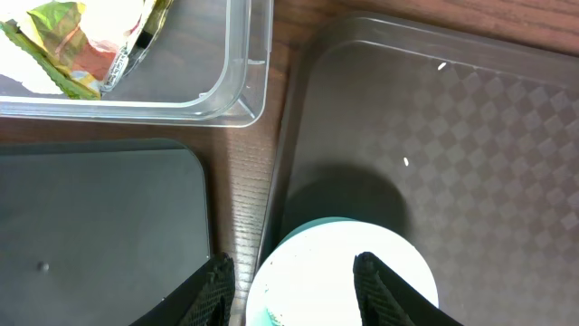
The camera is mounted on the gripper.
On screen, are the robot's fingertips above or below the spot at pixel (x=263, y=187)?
The robot's fingertips appear below the spot at pixel (x=263, y=187) in the picture.

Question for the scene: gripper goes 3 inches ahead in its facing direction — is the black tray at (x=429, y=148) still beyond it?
yes

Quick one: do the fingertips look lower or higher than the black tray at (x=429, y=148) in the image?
In the image, the fingertips appear lower than the black tray at (x=429, y=148).

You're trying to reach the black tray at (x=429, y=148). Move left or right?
Easy: right.

